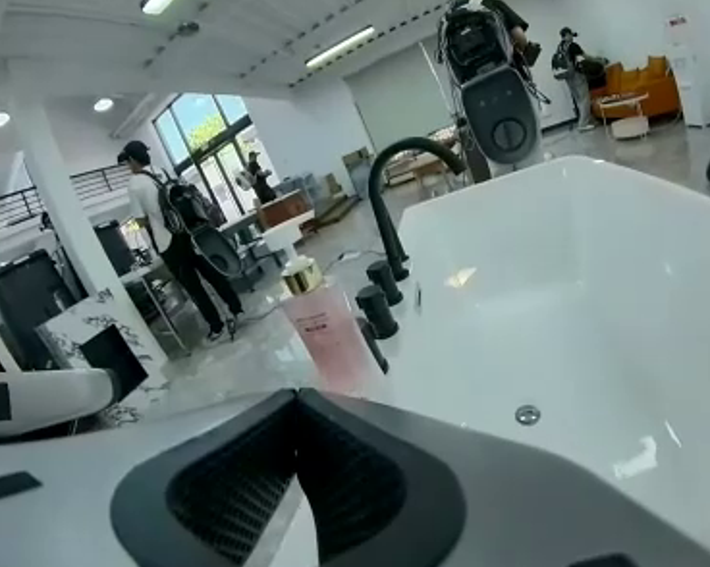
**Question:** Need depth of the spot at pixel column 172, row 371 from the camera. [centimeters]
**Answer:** About 185.6 centimeters.

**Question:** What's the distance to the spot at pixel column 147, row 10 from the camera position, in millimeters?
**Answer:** About 1154 millimeters.

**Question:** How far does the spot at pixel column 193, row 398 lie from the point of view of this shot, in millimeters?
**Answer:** About 1491 millimeters.

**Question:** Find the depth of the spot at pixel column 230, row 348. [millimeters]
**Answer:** About 1896 millimeters.

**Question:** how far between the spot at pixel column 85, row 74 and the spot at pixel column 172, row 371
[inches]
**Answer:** About 110.2 inches.

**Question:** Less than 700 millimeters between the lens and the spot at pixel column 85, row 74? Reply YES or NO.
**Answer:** NO.

